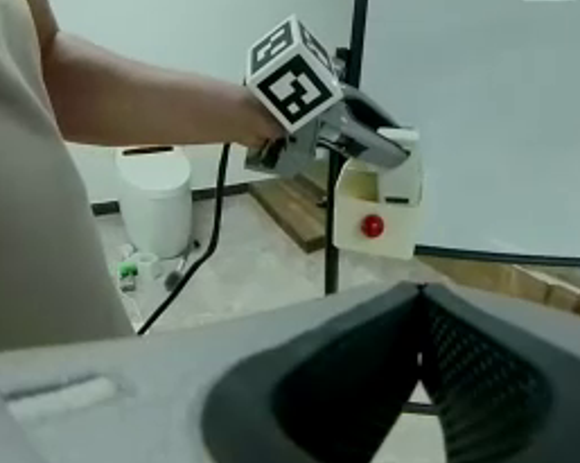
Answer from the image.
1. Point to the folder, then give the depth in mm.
Not visible
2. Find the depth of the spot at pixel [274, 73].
Roughly 282 mm
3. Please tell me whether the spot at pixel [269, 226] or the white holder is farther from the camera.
The spot at pixel [269, 226]
